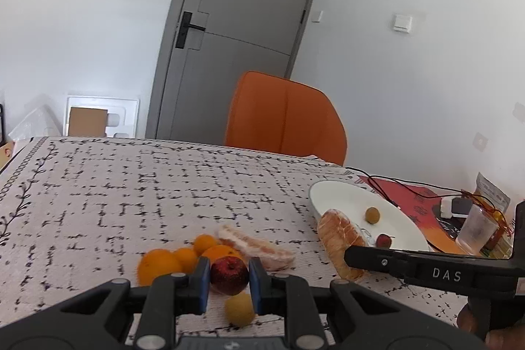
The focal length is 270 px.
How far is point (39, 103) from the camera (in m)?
1.297
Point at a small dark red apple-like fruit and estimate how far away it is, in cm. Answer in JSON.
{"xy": [228, 272], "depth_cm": 13.4}
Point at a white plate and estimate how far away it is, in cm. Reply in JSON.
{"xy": [352, 200], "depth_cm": 42.7}
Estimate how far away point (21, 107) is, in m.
1.258
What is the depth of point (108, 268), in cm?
21.5
